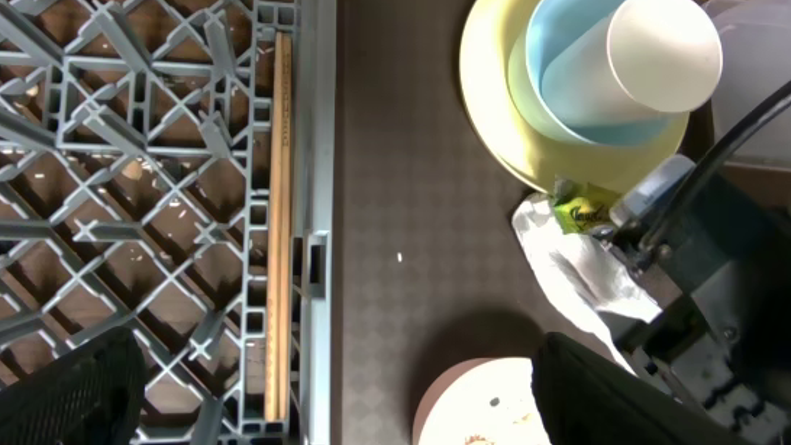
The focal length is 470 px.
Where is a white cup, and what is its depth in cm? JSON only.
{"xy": [635, 73], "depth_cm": 26.6}
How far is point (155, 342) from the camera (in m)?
0.284
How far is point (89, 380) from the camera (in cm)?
7.8
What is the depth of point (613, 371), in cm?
7.4
